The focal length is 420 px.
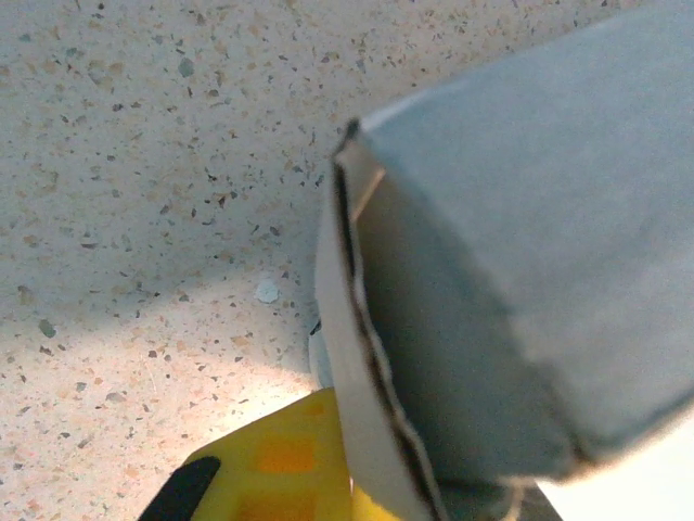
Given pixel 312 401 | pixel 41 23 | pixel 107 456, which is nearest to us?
pixel 312 401

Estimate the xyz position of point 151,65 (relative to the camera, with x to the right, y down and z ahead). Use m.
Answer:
(-0.056, -0.055, 0.120)

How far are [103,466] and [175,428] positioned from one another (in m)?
0.02

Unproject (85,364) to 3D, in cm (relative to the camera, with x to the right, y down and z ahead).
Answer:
(-7.8, 3.1, 12.5)

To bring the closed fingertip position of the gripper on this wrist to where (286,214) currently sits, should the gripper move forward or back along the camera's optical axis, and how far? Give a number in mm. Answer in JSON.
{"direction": "forward", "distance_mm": 45}

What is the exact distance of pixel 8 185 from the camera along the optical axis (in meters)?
0.11

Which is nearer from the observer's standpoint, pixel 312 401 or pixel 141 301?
pixel 312 401

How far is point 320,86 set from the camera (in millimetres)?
135

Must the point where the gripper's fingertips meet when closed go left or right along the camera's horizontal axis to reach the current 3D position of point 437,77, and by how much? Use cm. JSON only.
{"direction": "right", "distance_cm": 3.1}

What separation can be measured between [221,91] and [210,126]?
11mm

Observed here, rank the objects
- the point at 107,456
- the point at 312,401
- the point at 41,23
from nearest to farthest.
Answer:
the point at 312,401, the point at 41,23, the point at 107,456

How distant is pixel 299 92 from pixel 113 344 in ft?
0.32

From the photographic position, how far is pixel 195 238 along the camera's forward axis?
130mm

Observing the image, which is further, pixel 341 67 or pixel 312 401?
pixel 341 67

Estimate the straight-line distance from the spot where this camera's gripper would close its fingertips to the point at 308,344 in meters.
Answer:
0.06

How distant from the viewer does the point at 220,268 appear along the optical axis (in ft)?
0.44

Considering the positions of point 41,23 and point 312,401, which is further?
point 41,23

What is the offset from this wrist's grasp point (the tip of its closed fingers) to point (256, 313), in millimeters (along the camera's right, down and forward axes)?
(-31, -17, 46)

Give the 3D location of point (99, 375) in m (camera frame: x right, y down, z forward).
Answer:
(-0.075, 0.035, 0.127)

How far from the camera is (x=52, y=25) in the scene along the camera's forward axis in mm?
111

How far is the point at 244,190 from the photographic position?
0.13m

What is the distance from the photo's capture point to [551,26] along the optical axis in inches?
6.26

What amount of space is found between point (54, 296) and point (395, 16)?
13.7 centimetres

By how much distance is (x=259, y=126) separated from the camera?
0.13 m

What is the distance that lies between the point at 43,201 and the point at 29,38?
0.04 m

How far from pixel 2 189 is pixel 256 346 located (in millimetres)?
84

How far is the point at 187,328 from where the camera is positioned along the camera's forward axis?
13.3 centimetres
